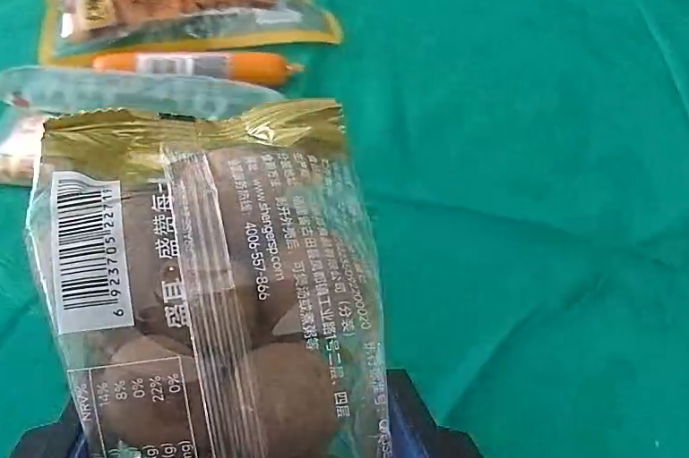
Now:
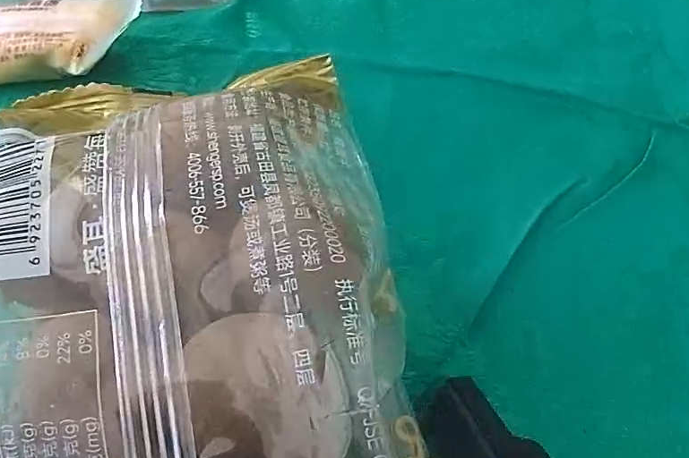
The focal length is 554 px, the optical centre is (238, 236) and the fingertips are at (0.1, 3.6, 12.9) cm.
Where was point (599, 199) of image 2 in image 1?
[558, 318]
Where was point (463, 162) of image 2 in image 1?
[453, 290]
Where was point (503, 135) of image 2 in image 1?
[488, 265]
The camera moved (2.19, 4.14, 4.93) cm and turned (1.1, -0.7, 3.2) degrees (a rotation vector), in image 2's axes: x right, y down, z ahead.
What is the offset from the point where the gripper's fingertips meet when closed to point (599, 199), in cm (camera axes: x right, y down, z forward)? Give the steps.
In image 1: (558, 318)
Lens distortion: too large to triangulate
Depth by eye ~ 14.5 cm
Right of the camera ~ 11.2 cm
Down from the camera ~ -1.1 cm
Offset = (right, down, depth) - fingertips = (11.2, -1.1, 14.5) - (0.1, 3.6, 12.9) = (11.1, -4.7, 1.6) cm
Between the fingers? no
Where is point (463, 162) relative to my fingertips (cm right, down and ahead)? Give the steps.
In image 1: (453, 290)
Lens distortion: significant, but it mostly cancels in the depth
With the camera's turn undone = (453, 290) rotated by (-1.1, 0.7, -3.2) degrees = (464, 289)
Shift in y = 289 - 162 = 127 px
Pixels from centre = 289 - 236 = 53 px
Depth = (focal length * move down - pixels from centre * move ahead) / shift = (554 * 4.14 - 53 * 4.93) / 127 = (2293.56 - 261.29) / 127 = 2032.27 / 127 = 16.0 cm
Right of the camera ~ 7.0 cm
Down from the camera ~ -2.3 cm
Offset = (right, down, depth) - fingertips = (7.0, -2.3, 16.0) - (0.1, 3.6, 12.9) = (6.9, -5.9, 3.1) cm
Between the fingers? no
